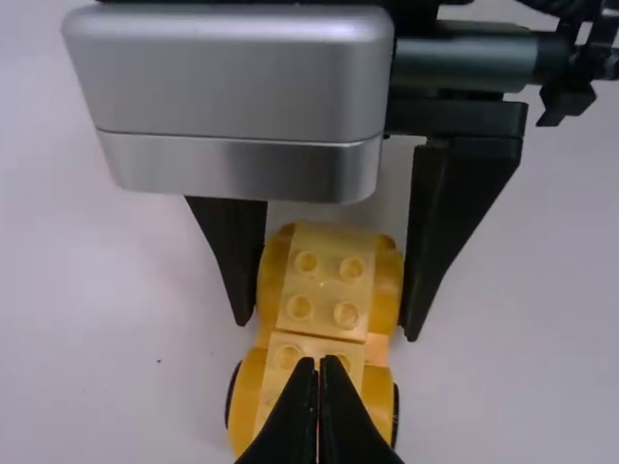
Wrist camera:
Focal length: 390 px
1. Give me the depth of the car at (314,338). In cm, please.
13.2
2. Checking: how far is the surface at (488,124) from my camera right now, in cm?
10.1
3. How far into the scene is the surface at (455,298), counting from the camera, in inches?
6.8
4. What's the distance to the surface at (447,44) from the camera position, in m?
0.085
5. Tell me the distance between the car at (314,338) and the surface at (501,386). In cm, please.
8.6
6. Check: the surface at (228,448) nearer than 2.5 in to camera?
No.
